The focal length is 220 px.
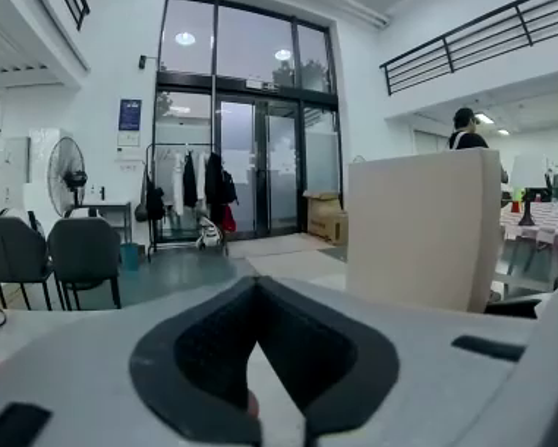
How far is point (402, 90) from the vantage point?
3.969 meters

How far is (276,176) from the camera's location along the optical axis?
3.823m

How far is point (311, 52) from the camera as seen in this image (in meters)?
3.784

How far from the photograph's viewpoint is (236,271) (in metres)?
2.580

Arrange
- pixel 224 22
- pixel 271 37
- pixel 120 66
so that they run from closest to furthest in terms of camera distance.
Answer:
pixel 120 66 < pixel 224 22 < pixel 271 37

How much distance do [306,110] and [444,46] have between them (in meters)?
3.085

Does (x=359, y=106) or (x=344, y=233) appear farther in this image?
(x=359, y=106)

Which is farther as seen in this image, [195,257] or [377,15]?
[377,15]

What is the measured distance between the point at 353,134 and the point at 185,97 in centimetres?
324.6

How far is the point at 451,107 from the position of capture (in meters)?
3.620

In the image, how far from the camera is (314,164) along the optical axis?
4.164 m

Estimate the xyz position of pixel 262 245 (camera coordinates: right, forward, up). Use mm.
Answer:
(-249, 3539, -350)

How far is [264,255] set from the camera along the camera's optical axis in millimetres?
3109

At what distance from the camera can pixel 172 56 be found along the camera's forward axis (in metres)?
2.593

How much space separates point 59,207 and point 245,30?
4183 mm

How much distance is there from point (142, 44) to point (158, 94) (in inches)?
32.32

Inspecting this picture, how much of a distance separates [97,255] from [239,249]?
7.507ft

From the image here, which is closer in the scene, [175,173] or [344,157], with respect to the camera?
[175,173]

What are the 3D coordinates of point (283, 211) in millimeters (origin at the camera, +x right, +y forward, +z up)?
(81, 4004, 206)

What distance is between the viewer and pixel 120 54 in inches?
80.76

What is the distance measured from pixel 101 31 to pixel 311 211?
4.533m

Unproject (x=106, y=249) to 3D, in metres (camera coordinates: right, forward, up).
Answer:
(-1.010, 1.115, -0.209)

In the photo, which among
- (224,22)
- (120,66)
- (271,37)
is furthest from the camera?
(271,37)
